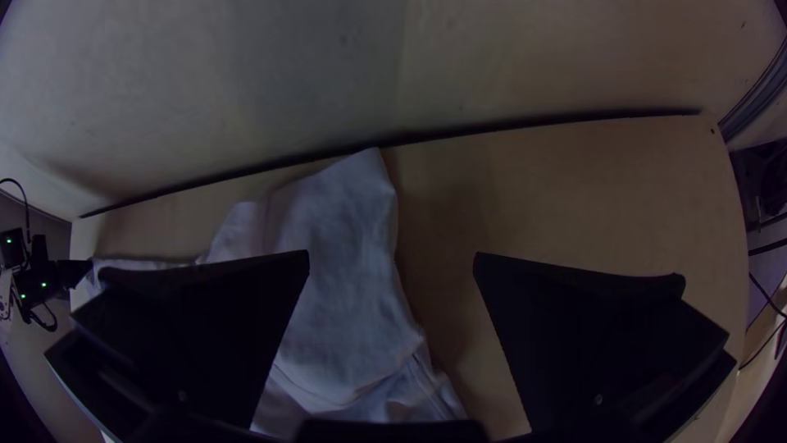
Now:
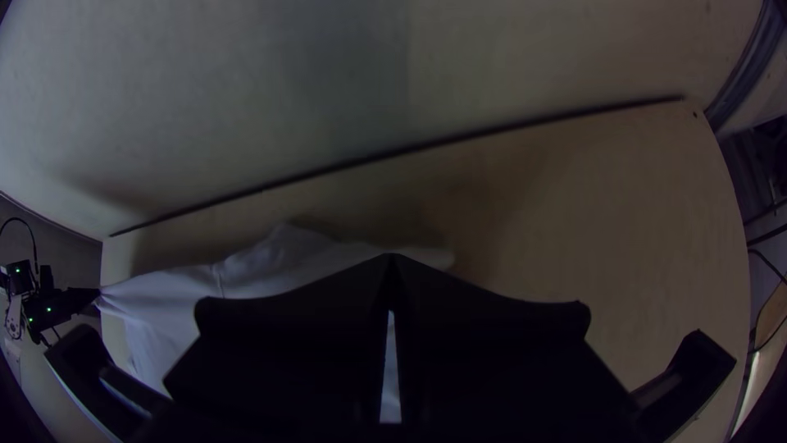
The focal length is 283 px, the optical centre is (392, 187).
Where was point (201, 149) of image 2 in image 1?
[158, 125]
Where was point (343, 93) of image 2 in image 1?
[328, 57]
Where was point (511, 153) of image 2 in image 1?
[529, 149]
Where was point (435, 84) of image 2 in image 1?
[449, 55]
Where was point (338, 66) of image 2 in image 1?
[325, 20]
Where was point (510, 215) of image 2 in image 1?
[525, 223]
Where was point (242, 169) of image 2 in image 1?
[205, 149]
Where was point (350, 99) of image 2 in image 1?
[337, 66]
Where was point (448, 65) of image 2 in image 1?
[470, 32]
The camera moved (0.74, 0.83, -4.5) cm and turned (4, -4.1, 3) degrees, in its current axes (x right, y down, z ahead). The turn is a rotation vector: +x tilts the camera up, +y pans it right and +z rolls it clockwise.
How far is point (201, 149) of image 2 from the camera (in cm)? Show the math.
Same point in image 1: (158, 125)
Lens distortion: too large to triangulate
Depth by eye ≈ 22.6 cm
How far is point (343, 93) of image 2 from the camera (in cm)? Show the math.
Same point in image 1: (328, 57)
Lens distortion: too large to triangulate
Depth by eye ≈ 18.8 cm
